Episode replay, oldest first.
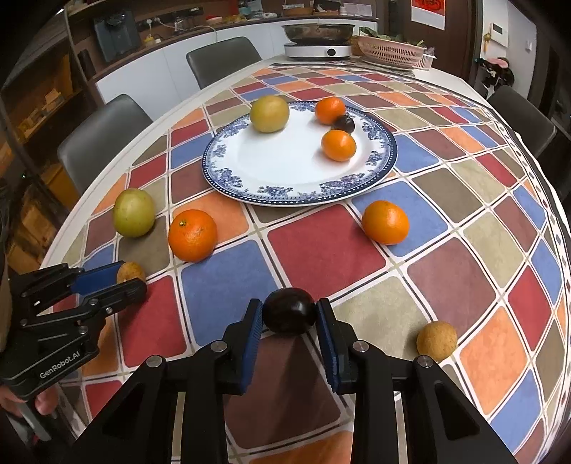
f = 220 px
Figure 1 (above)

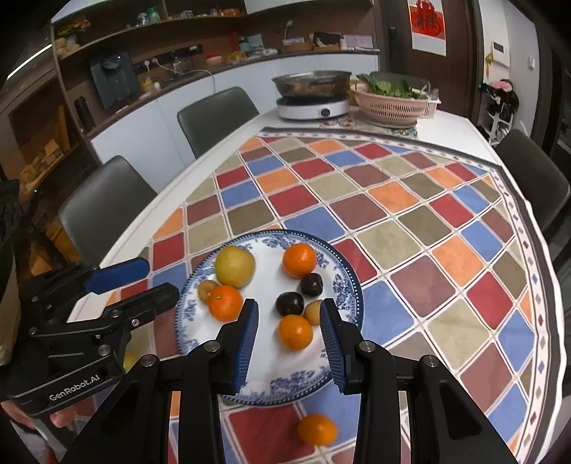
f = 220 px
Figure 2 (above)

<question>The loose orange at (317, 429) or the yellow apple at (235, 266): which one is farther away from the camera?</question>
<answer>the yellow apple</answer>
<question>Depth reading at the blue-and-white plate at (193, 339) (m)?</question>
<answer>0.215m</answer>
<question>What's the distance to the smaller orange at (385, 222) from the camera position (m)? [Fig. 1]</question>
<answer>0.136m</answer>
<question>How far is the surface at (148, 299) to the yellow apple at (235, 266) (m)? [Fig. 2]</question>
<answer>0.130m</answer>
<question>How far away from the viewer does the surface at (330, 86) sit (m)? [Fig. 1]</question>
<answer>0.348m</answer>
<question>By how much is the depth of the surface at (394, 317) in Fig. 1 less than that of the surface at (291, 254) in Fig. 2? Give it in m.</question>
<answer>0.118m</answer>
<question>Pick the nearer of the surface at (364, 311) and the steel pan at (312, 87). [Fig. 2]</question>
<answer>the surface at (364, 311)</answer>
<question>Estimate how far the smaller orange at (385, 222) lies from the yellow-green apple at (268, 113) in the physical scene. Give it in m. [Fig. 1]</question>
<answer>0.184m</answer>
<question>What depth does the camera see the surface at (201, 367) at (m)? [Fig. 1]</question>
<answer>0.064m</answer>
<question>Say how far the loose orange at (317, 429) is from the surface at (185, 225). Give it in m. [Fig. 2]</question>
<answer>0.361m</answer>
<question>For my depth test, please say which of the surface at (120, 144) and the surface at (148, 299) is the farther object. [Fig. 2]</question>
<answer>the surface at (120, 144)</answer>
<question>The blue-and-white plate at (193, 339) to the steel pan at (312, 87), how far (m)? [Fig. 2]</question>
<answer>0.642m</answer>
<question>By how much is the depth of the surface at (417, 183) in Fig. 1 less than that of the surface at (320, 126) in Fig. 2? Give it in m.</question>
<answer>0.381m</answer>
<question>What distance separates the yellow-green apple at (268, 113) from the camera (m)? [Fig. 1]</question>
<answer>0.221m</answer>
